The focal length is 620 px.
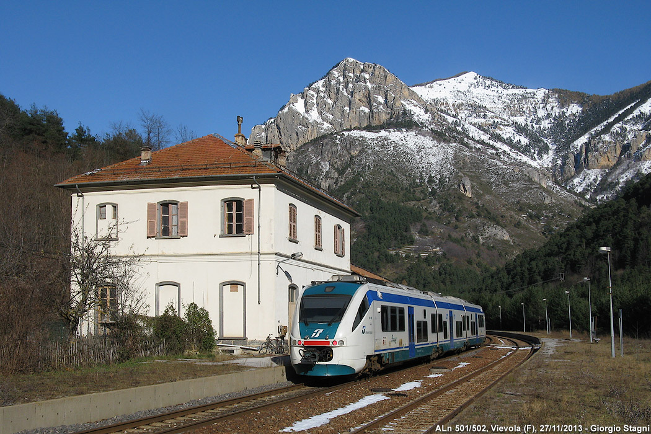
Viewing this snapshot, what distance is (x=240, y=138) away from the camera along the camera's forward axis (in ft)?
105

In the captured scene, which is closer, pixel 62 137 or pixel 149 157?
pixel 149 157

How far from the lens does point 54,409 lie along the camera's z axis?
10.3m

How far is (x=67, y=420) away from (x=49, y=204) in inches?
1318

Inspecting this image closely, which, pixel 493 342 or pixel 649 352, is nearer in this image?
pixel 649 352

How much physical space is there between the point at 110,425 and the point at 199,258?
15.6 m

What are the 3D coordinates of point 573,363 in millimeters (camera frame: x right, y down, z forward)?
(9713, 5726, 24422)

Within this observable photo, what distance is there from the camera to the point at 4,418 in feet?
31.0

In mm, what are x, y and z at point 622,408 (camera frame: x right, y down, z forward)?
(5538, 3570, 11625)

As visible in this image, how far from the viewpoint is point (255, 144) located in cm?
3014

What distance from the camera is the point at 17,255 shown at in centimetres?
2194

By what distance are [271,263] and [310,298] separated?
7.97 m

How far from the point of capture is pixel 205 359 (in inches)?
823

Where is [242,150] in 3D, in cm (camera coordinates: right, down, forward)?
(-378, -302, 2825)

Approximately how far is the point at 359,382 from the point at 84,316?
435 inches

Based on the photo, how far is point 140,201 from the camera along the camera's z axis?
89.5ft

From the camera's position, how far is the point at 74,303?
70.5ft

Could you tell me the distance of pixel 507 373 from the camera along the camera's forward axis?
62.3ft

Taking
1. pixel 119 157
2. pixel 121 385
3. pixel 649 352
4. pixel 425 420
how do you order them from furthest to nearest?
1. pixel 119 157
2. pixel 649 352
3. pixel 121 385
4. pixel 425 420

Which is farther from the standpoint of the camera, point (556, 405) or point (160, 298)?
point (160, 298)

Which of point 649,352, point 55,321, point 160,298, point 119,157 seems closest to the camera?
point 55,321

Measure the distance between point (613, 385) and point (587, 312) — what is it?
2315 inches

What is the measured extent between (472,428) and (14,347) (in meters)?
10.8
